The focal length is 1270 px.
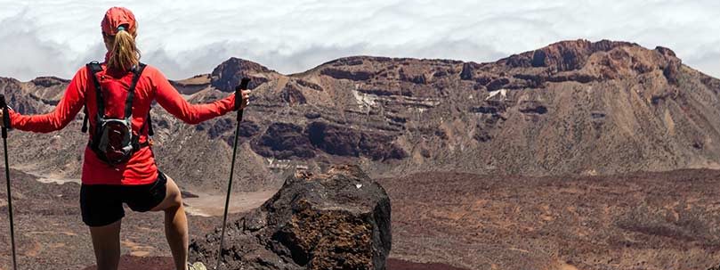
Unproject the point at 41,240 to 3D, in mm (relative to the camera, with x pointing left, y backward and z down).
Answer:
(15383, -60349, 5102)

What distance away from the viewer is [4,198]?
248 feet

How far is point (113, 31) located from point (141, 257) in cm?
4641

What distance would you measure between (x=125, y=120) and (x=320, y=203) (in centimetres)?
587

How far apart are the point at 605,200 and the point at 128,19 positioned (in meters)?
69.8

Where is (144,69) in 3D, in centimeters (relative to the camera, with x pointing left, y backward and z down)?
(152, -887, -46)

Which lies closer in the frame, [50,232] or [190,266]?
[190,266]

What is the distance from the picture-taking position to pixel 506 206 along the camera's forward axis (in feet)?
242

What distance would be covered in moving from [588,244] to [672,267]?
6.35 metres

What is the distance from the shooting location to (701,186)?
80.7 metres

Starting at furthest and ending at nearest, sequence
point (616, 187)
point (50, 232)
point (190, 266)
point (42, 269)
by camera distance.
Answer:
point (616, 187), point (50, 232), point (42, 269), point (190, 266)

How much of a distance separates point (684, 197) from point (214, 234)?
214 feet

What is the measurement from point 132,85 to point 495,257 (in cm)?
5268

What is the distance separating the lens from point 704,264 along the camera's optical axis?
5860 cm

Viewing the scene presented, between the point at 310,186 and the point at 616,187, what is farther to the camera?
the point at 616,187

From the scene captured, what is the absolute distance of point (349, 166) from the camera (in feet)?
50.7

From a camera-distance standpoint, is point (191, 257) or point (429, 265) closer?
point (191, 257)

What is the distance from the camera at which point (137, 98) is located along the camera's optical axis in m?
8.82

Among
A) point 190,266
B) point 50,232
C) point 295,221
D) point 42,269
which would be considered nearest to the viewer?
point 190,266

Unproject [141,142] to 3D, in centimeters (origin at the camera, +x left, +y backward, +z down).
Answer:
(155, -896, 5)

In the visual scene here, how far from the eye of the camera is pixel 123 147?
8.76m

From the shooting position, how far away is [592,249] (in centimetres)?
6312

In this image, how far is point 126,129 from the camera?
8720 millimetres
